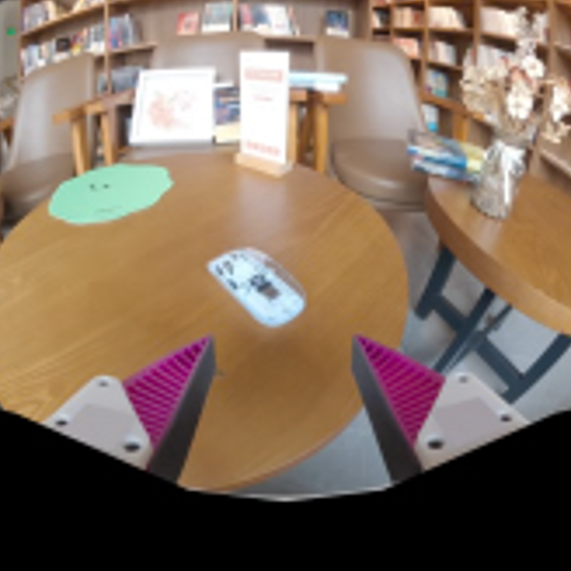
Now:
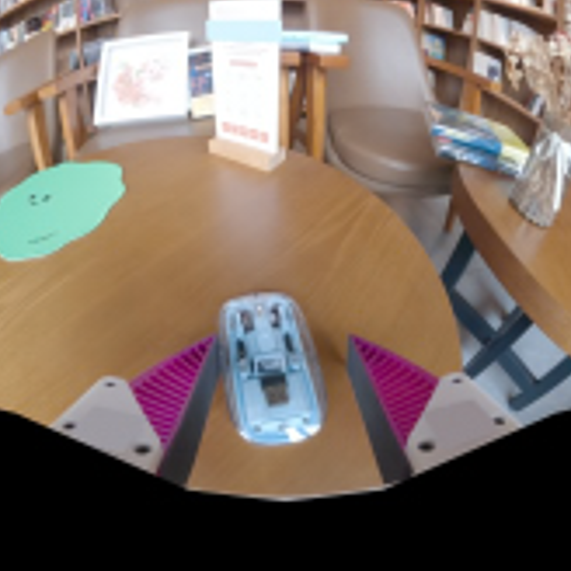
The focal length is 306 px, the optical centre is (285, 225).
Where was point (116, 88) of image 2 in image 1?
[150, 113]
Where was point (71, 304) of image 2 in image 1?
[135, 246]
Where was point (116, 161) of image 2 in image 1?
[162, 165]
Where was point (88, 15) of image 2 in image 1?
[117, 42]
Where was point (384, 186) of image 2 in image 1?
[378, 202]
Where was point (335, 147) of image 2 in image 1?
[336, 170]
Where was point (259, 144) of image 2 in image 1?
[273, 157]
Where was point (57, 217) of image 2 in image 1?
[118, 198]
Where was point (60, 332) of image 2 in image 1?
[126, 261]
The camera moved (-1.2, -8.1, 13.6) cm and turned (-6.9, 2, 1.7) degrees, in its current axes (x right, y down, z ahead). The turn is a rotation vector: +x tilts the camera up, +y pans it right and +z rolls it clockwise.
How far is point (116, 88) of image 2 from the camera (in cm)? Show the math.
Same point in image 1: (150, 113)
Lens distortion: too large to triangulate
Depth by eye ~ 75.9 cm
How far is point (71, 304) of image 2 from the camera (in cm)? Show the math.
Same point in image 1: (135, 246)
Lens distortion: too large to triangulate
Depth by eye ~ 21.4 cm
